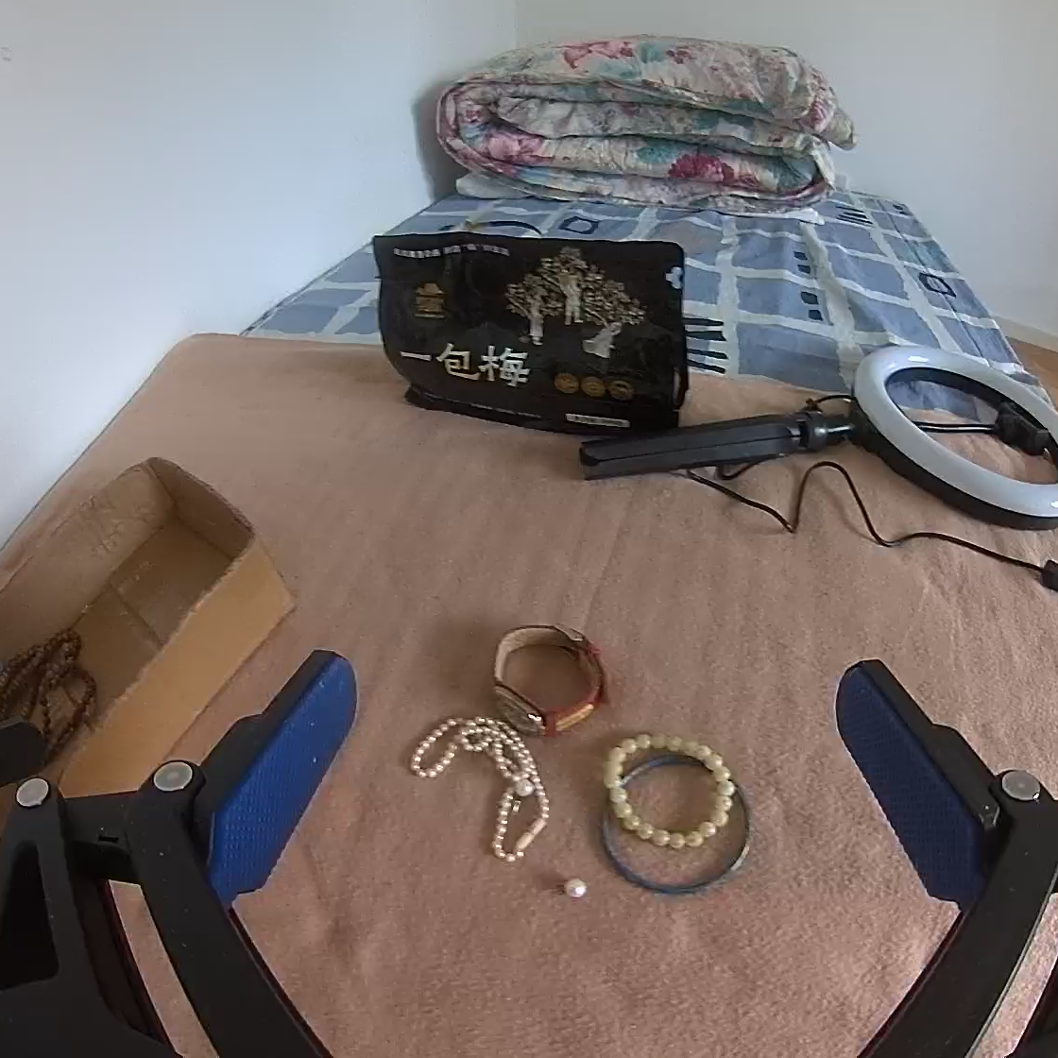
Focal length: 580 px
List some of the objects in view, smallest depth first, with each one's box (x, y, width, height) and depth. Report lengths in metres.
1. pearl bead bracelet: [603, 734, 134, 116]; 0.242 m
2. red strap wristwatch: [493, 625, 113, 111]; 0.264 m
3. white pearl necklace: [410, 717, 140, 146]; 0.267 m
4. black food bag: [373, 232, 314, 203]; 0.395 m
5. folded floral quilt: [437, 36, 417, 177]; 0.859 m

